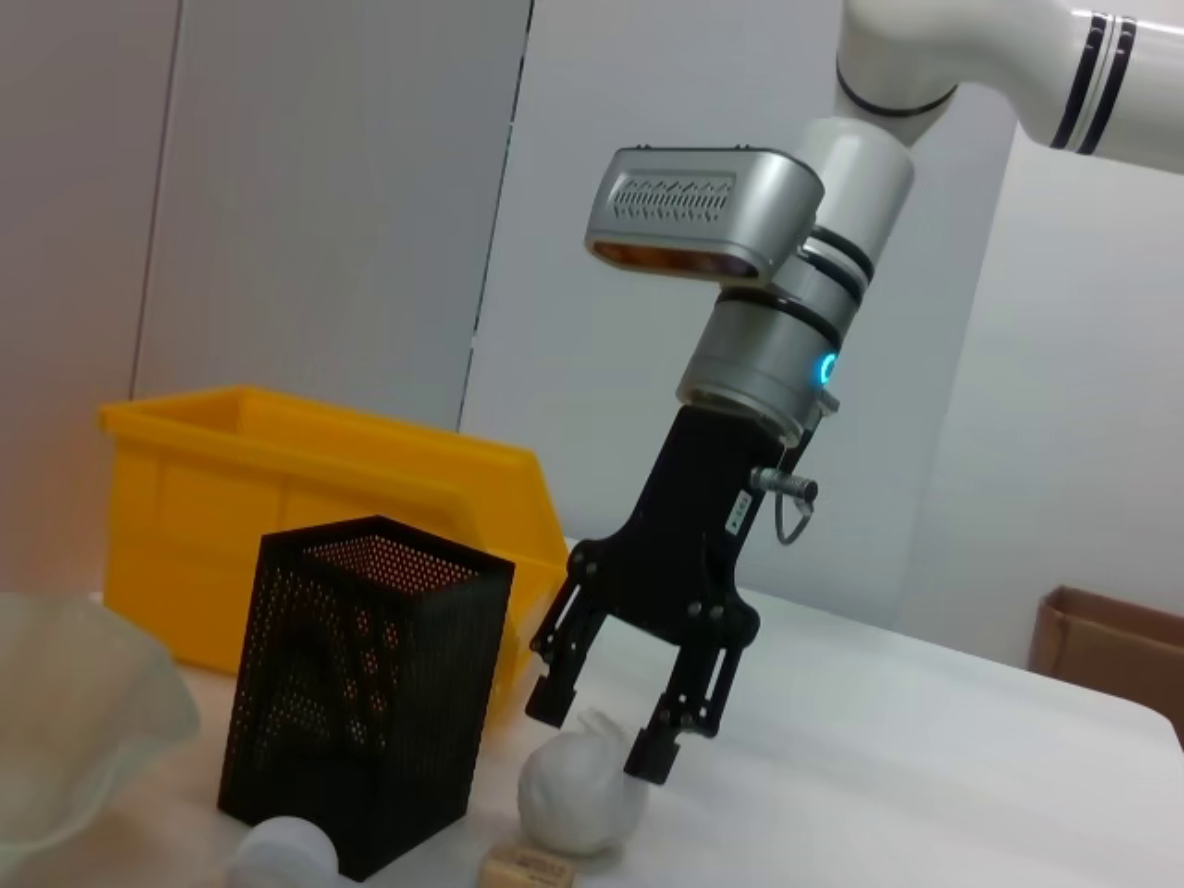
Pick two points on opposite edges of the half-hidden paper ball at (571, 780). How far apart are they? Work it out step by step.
True span ≈ 5.0 cm
Endpoints: (544, 744), (622, 846)
Span in the image = √((622 − 544)² + (846 − 744)²) = 128 px
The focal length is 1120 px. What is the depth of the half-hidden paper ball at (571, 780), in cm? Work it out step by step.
Distance = focal length × true span ÷ span in the image = 1120 × 5.0 ÷ 128 = 43.8 cm
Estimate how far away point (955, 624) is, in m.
2.46
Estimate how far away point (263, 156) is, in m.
0.69
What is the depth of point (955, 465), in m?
2.42
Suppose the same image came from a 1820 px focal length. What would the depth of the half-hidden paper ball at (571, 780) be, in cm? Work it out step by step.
Distance = focal length × true span ÷ span in the image = 1820 × 5.0 ÷ 128 = 71.1 cm
